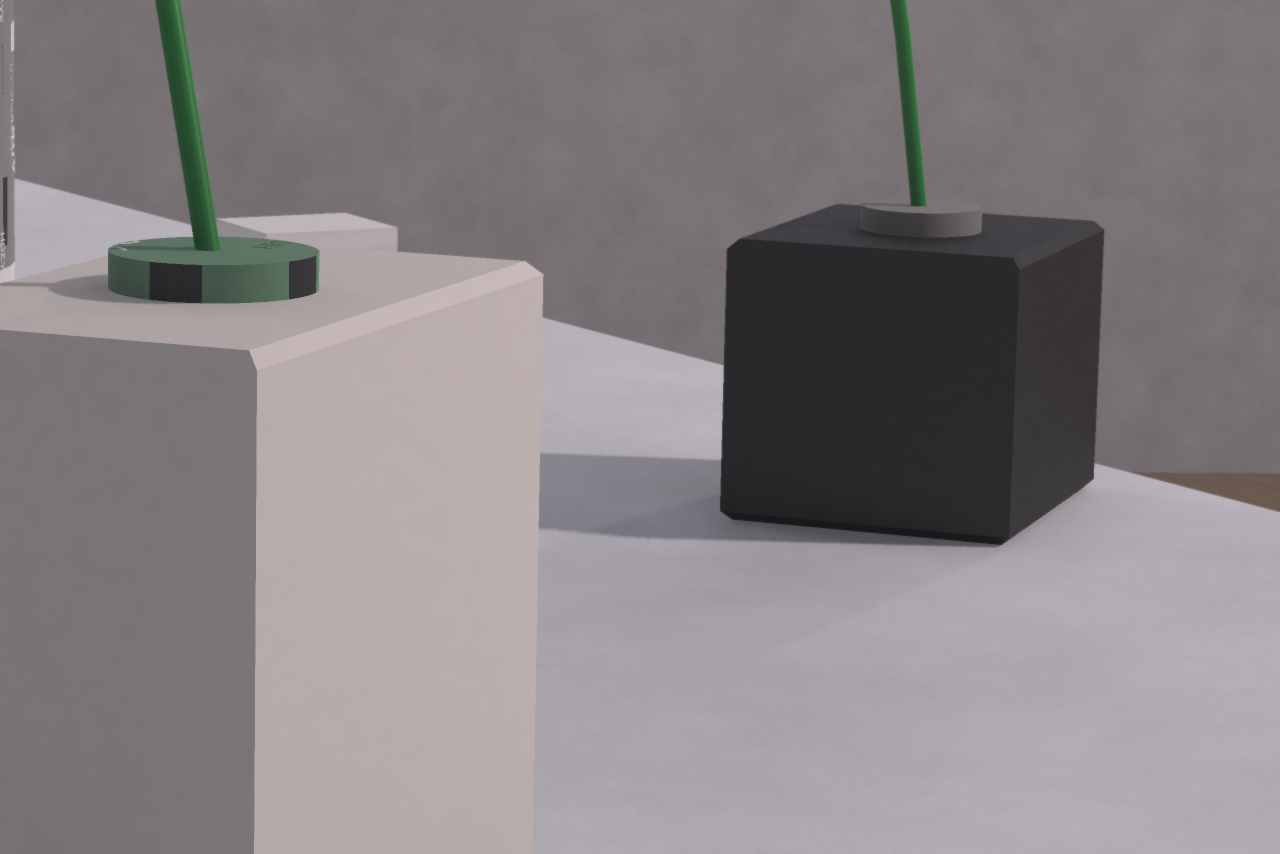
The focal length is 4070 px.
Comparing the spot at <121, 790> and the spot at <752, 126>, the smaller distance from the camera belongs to the spot at <121, 790>.
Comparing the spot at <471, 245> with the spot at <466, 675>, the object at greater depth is the spot at <471, 245>.
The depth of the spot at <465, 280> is 0.55 m.
